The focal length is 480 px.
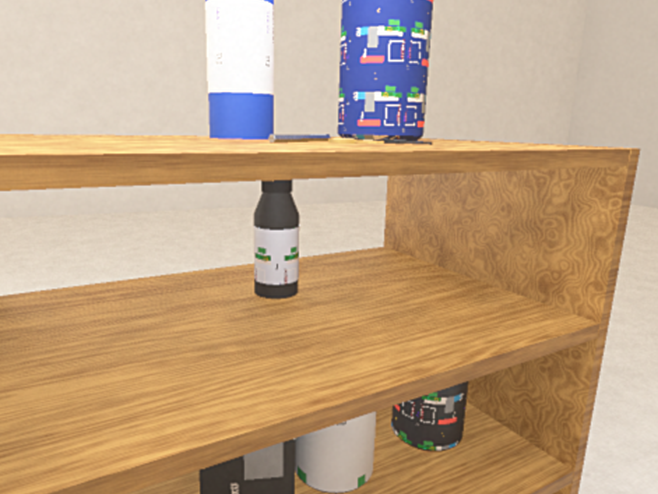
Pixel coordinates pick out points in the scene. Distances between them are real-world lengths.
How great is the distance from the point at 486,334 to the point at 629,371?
804 mm

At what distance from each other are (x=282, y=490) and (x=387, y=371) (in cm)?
15.9

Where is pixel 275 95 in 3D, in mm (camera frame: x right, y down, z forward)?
(-308, -873, 2775)

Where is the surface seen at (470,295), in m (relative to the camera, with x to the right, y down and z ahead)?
(0.142, 0.048, 0.495)

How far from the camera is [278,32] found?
2.700 metres

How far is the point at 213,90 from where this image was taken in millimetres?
424

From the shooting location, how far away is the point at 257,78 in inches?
16.54

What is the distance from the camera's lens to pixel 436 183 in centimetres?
58.4

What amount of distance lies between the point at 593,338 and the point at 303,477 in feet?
0.925

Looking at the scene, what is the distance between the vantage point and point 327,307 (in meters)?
0.448

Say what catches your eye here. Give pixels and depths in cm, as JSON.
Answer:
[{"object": "jar", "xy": [384, 53], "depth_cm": 41.3}, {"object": "bottle", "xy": [275, 242], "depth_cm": 45.1}]

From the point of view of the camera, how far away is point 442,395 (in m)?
0.468

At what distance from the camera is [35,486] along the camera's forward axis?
0.217m

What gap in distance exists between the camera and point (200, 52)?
2.553 metres
